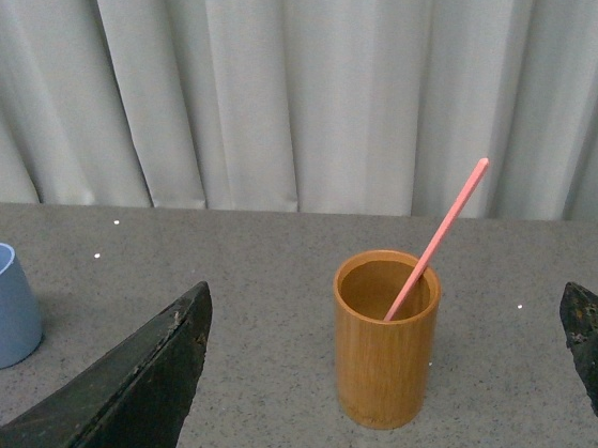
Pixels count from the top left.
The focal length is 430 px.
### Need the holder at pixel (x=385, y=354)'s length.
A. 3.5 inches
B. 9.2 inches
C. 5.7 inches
C. 5.7 inches

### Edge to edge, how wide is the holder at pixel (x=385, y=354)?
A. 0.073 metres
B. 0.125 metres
A. 0.073 metres

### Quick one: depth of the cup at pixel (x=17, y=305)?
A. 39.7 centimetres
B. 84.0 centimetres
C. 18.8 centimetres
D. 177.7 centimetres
A. 39.7 centimetres

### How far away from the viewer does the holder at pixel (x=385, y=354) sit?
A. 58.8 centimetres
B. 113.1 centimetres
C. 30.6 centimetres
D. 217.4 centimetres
C. 30.6 centimetres

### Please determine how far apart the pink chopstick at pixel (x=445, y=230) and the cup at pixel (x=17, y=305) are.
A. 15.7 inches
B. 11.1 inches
A. 15.7 inches

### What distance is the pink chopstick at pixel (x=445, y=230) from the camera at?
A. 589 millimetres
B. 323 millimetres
B. 323 millimetres

